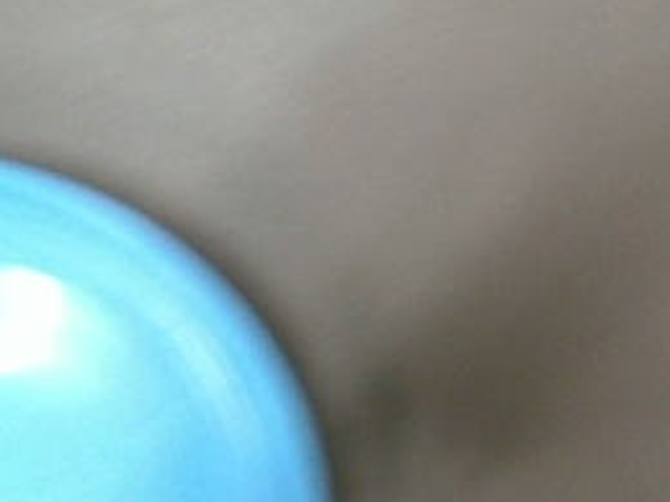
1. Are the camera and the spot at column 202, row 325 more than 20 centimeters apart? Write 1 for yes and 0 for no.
1
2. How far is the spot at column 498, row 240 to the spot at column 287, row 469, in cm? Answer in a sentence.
Measured point to point, the spot at column 498, row 240 and the spot at column 287, row 469 are 8.4 centimeters apart.
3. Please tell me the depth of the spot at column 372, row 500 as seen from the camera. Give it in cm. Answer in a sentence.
The depth of the spot at column 372, row 500 is 28.0 centimeters.
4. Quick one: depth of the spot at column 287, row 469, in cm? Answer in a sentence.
From the lens, the spot at column 287, row 469 is about 25.6 centimeters away.
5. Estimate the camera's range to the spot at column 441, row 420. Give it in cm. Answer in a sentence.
Relative to the camera, the spot at column 441, row 420 sits at a depth of 27.8 centimeters.
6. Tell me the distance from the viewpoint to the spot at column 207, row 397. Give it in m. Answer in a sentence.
Relative to the camera, the spot at column 207, row 397 sits at a depth of 0.261 meters.
